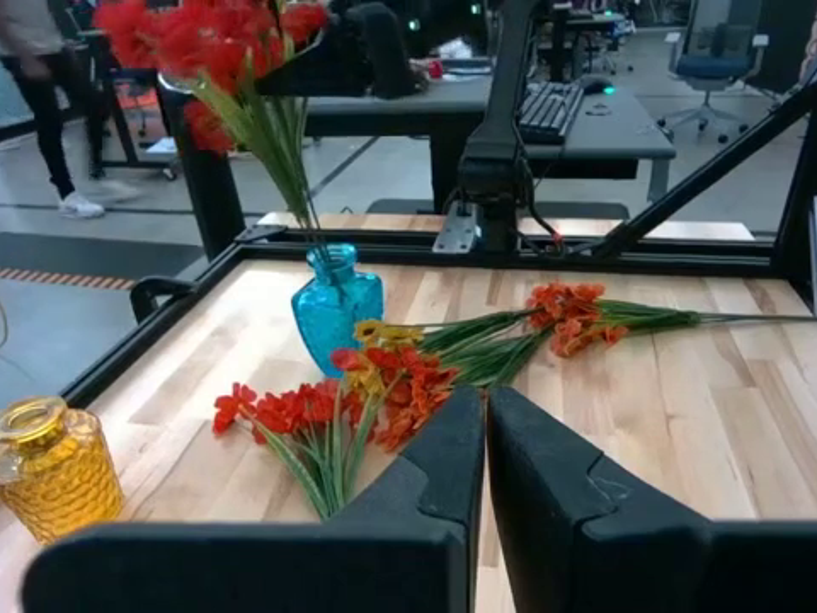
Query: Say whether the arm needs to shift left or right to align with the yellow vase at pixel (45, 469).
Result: left
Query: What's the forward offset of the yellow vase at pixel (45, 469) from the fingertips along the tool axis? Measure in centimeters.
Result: 20.7 cm
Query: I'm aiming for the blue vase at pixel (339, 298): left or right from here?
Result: left
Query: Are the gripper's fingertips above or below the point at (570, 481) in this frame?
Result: above
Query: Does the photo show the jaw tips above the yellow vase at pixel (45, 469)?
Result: yes
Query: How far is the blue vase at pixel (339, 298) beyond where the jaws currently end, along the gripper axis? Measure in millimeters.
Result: 379 mm
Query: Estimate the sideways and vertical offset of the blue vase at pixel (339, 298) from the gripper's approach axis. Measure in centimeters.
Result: 9.7 cm to the left, then 10.5 cm down
